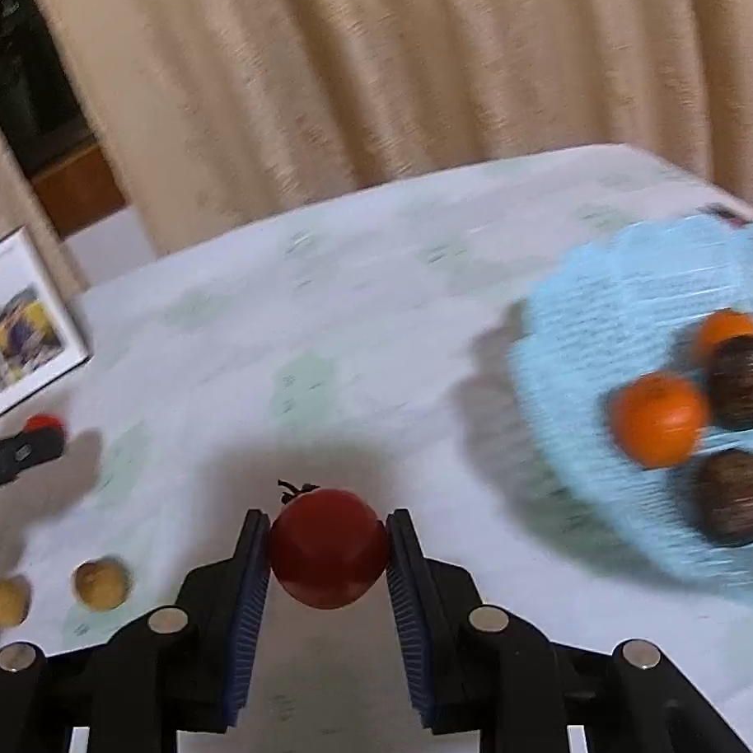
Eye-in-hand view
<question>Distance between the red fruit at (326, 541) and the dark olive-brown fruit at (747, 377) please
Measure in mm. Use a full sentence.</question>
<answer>The actual distance between the red fruit at (326, 541) and the dark olive-brown fruit at (747, 377) is close to 175 millimeters.</answer>
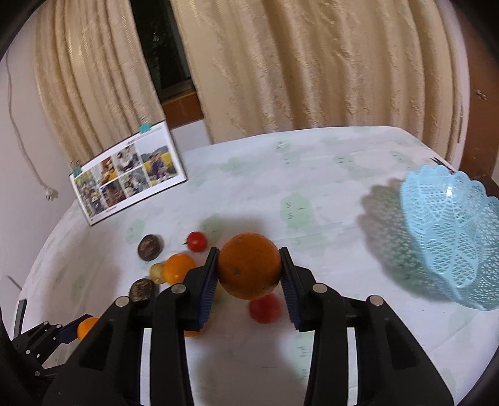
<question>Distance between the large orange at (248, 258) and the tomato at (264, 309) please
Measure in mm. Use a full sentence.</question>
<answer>The actual distance between the large orange at (248, 258) and the tomato at (264, 309) is close to 74 millimeters.</answer>
